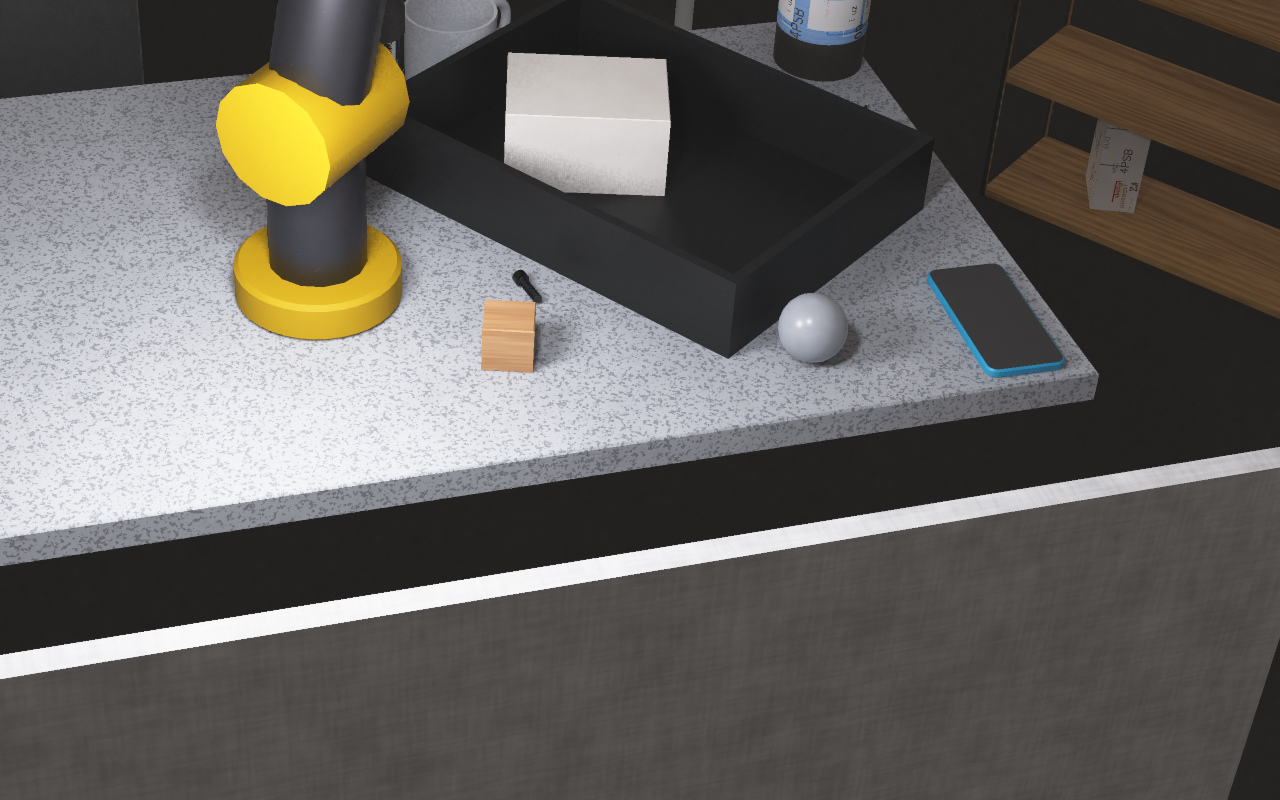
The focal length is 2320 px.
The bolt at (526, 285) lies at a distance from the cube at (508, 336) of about 11 cm.
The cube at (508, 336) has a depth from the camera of 183 cm.
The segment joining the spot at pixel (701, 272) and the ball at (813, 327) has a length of 10 cm.
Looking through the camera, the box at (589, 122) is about 201 cm away.
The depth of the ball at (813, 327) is 185 cm.
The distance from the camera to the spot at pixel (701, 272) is 186 cm.
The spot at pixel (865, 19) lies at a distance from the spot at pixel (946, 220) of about 27 cm.
